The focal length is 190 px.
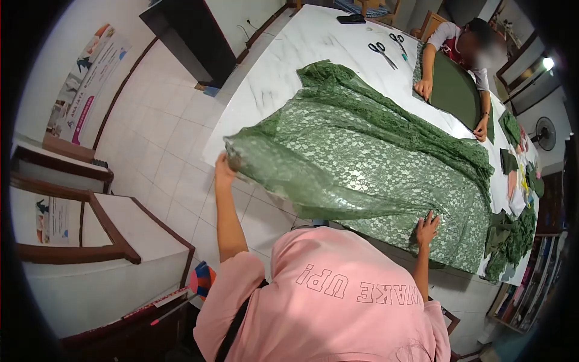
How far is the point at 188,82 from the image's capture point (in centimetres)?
165.6

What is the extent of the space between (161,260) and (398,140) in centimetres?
153.3

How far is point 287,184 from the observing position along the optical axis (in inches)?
24.41

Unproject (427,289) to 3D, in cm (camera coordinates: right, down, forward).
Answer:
(35.7, 29.2, 33.5)

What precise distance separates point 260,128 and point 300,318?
0.649 meters

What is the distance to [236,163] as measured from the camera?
614 mm

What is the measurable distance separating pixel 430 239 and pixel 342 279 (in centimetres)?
52.0

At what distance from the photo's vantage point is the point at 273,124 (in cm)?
70.0

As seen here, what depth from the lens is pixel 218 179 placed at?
54.5 cm

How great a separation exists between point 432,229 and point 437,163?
11.04 inches

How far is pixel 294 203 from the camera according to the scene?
62.7 centimetres

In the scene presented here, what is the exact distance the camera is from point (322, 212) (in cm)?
61.0

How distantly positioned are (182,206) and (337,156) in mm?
1562

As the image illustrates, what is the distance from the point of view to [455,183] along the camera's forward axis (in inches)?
22.83

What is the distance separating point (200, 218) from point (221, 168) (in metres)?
1.223

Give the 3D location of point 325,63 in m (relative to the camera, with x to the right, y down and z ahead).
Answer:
(0.139, -0.529, 0.701)

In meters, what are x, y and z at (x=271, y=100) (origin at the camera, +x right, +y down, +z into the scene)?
(-0.092, -0.333, 0.715)

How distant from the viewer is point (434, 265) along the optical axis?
0.614 m
